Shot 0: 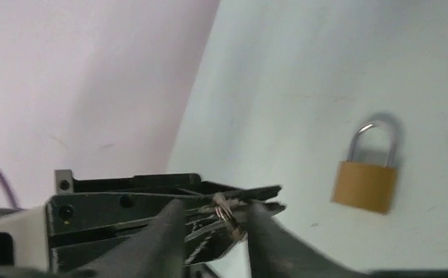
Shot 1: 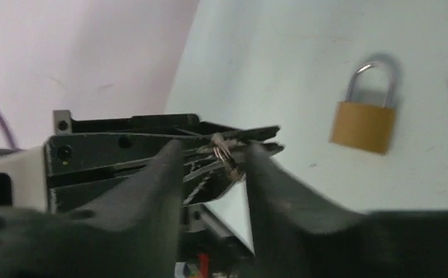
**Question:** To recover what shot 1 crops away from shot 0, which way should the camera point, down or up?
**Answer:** Up

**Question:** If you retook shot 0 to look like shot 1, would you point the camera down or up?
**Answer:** Down

